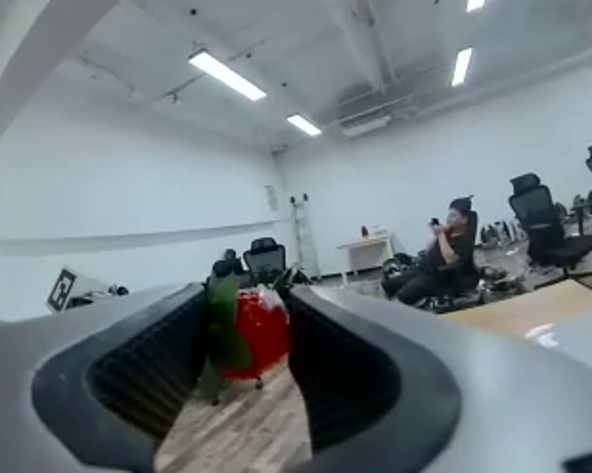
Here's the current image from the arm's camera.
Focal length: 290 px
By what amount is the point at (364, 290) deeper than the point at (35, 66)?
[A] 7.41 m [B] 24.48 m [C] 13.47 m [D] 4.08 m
[D]
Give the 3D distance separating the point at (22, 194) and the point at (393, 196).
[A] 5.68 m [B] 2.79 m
[A]
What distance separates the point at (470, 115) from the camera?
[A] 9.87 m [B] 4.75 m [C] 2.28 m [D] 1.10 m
[B]
